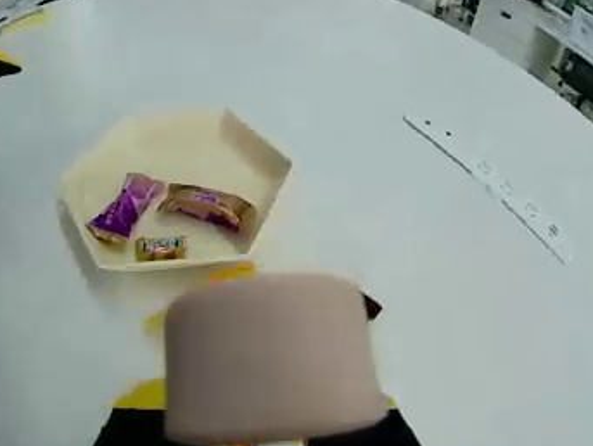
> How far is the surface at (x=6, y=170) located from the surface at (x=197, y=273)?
That's roughly 28.3 cm.
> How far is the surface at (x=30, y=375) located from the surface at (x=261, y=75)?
That's roughly 48.4 cm.
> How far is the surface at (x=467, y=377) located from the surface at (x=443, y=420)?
That's roughly 4.4 cm.
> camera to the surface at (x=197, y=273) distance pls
Roughly 28.5 cm from the viewpoint.
